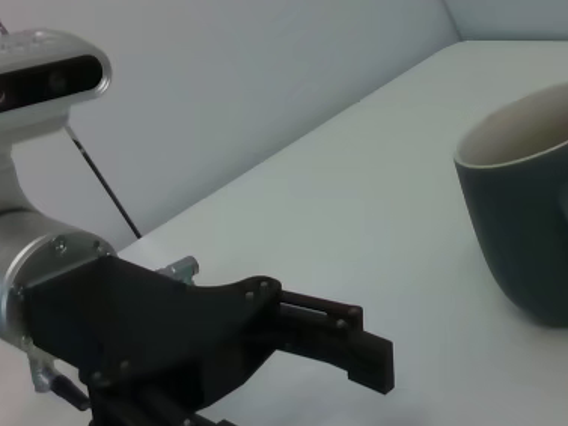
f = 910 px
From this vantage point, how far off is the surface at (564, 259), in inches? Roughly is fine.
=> 16 in
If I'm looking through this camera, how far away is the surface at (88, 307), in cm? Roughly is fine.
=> 37 cm
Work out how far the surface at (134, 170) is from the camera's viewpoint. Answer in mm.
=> 876 mm
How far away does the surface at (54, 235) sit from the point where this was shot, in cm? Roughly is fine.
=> 41 cm
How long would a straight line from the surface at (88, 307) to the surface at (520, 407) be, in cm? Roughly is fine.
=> 18 cm
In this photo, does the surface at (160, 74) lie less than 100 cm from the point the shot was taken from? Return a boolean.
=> True
